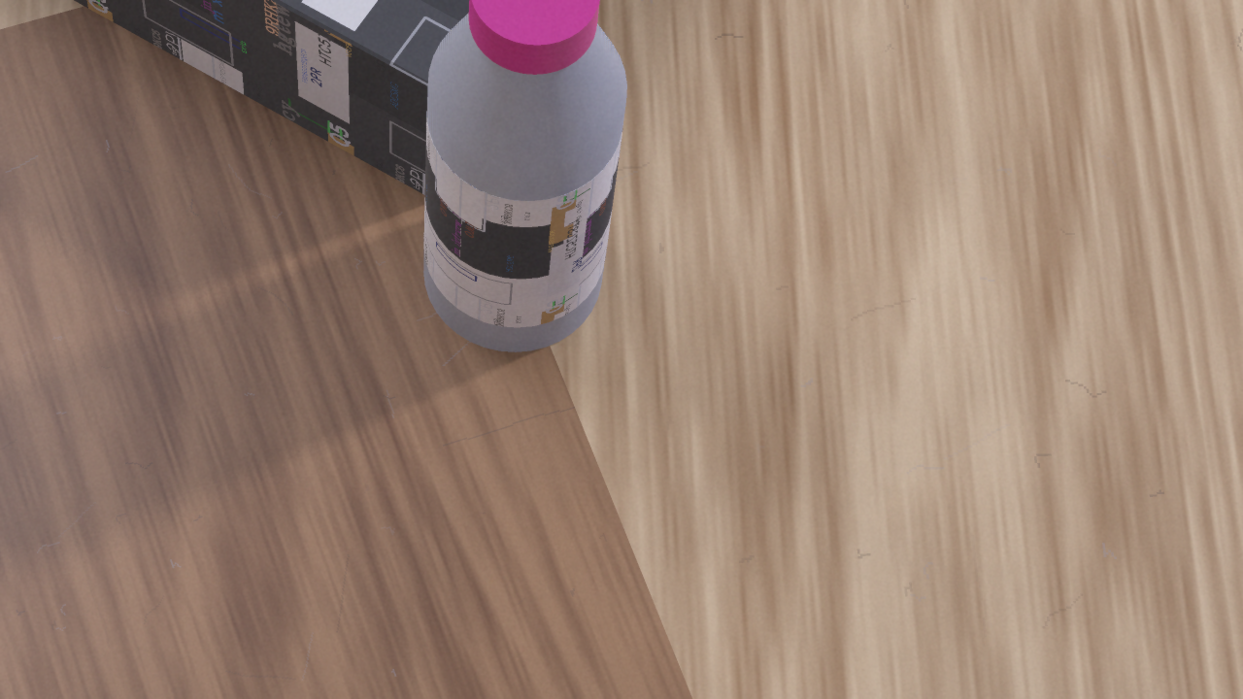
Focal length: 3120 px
greater camera distance (the point at column 524, row 26, the point at column 1230, row 33): The point at column 1230, row 33.
lens-to-bottle located at column 520, row 170 distance: 741 mm.
the point at column 246, row 645 depth: 789 mm.
